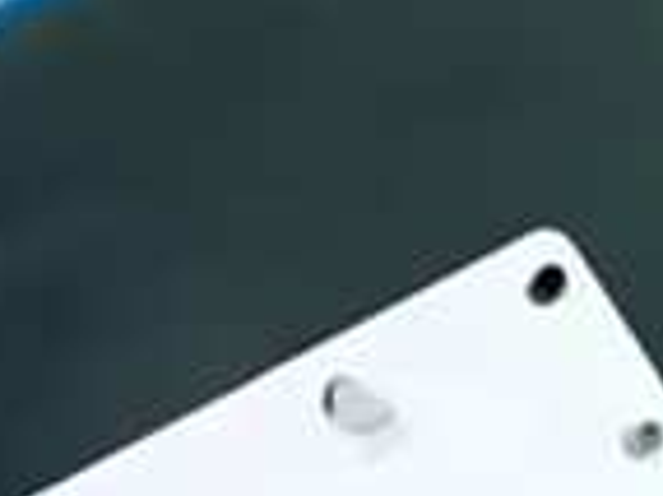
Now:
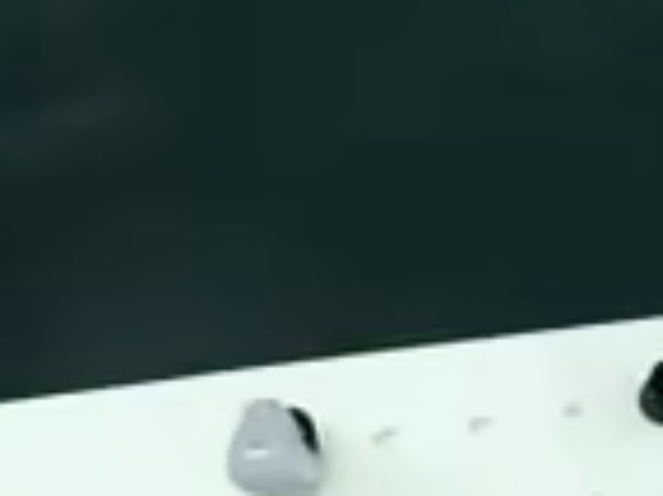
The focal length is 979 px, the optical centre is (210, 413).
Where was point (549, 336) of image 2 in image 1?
[461, 274]
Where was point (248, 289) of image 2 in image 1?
[263, 307]
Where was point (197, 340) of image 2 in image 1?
[246, 352]
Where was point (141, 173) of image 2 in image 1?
[149, 250]
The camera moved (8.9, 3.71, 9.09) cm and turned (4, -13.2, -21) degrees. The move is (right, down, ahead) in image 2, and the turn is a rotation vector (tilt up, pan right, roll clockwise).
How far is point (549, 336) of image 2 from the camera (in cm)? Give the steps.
In image 1: (461, 274)
Lens distortion: too large to triangulate
Depth by eye ≈ 20.0 cm
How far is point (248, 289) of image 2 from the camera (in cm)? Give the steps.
In image 1: (263, 307)
Lens distortion: small
Corrected for the turn = (263, 307) rotated by (-4, 13.2, 21) degrees = (514, 441)
Parallax in x = 514 - 248 = 266 px
Pixels from centre = 514 - 210 = 304 px
Depth = (focal length * move right - pixels from centre * move ahead) / parallax = (979 * 8.9 - 304 * 9.09) / 266 = (8713.1 - 2763.36) / 266 = 5949.74 / 266 = 22.4 cm
